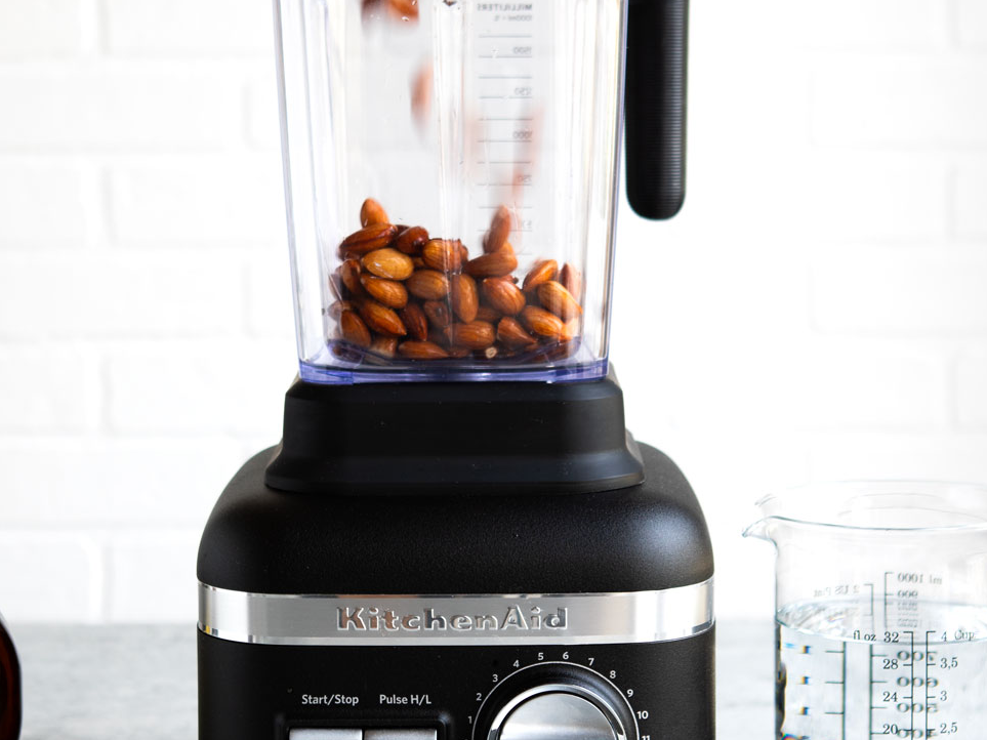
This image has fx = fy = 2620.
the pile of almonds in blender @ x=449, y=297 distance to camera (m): 1.07
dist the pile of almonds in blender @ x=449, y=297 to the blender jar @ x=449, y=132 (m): 0.07
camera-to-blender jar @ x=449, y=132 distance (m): 1.08
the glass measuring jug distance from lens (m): 1.02
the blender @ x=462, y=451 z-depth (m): 1.04
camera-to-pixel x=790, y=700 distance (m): 1.05
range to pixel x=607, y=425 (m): 1.04
